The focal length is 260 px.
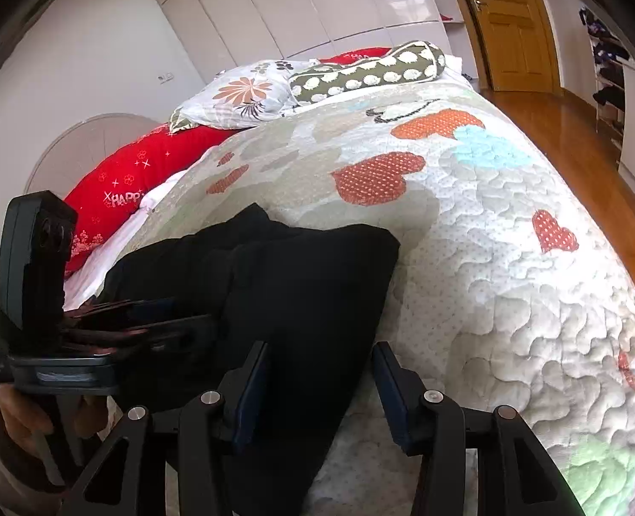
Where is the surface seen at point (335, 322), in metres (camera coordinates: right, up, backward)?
(0.009, -0.031, -0.122)

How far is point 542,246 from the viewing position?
126mm

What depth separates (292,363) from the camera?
0.394 ft

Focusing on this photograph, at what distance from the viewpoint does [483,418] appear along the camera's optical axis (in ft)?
0.19

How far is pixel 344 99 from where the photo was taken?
554 mm

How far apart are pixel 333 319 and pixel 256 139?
508 mm

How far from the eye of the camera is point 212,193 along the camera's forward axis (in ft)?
1.38

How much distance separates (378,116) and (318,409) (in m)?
0.39

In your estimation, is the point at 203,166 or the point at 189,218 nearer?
the point at 189,218

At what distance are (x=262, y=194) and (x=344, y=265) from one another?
21.4 cm

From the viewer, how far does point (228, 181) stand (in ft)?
1.40

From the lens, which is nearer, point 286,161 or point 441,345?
point 441,345

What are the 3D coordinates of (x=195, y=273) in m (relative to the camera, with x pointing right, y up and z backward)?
(-0.103, -0.012, -0.206)

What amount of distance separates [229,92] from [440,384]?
0.88 meters

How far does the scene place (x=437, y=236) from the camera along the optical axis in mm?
162

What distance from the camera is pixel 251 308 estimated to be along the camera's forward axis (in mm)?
146

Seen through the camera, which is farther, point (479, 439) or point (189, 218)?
point (189, 218)

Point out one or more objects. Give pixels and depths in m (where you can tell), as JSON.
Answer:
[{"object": "olive bolster", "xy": [369, 71], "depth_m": 0.515}, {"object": "door", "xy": [512, 33]}, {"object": "heart-patterned quilt", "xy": [504, 284], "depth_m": 0.120}, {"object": "black pants", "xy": [297, 284], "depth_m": 0.142}]
